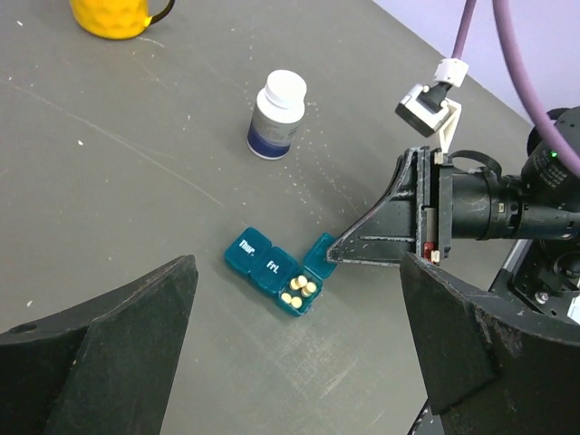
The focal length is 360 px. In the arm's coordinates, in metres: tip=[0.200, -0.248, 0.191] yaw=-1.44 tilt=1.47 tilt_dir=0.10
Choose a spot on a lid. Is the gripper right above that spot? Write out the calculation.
Lid: at (285, 90)
Where the gripper would land: (240, 356)
Error right in the image ≈ 0.009 m
Error up in the image ≈ 0.222 m
Image right, in the arm's axes = (cos(yaw), sin(yaw)) = (cos(-1.44), sin(-1.44)) = (0.130, -0.991)
Image up, in the arm's axes = (-sin(yaw), cos(yaw)) = (0.991, 0.130)
Move = error right * image right + error up * image up = 0.009 * (0.130, -0.991) + 0.222 * (0.991, 0.130) = (0.221, 0.020) m
Goal = tip + move = (0.200, -0.248) + (0.221, 0.020) = (0.421, -0.228) m
Distance to move = sqrt(0.221^2 + 0.020^2) = 0.222 m
Lined up (within 0.02 m)? 0.222 >= 0.02, so no
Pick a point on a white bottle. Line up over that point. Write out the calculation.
White bottle: at (278, 111)
Where the gripper would land: (240, 356)
Error right in the image ≈ 0.007 m
Error up in the image ≈ 0.213 m
Image right, in the arm's axes = (cos(yaw), sin(yaw)) = (cos(-1.44), sin(-1.44)) = (0.130, -0.991)
Image up, in the arm's axes = (-sin(yaw), cos(yaw)) = (0.991, 0.130)
Move = error right * image right + error up * image up = 0.007 * (0.130, -0.991) + 0.213 * (0.991, 0.130) = (0.212, 0.021) m
Goal = tip + move = (0.200, -0.248) + (0.212, 0.021) = (0.412, -0.227) m
Distance to move = sqrt(0.212^2 + 0.021^2) = 0.213 m
Lined up to begin with (within 0.02 m)? 0.213 >= 0.02, so no
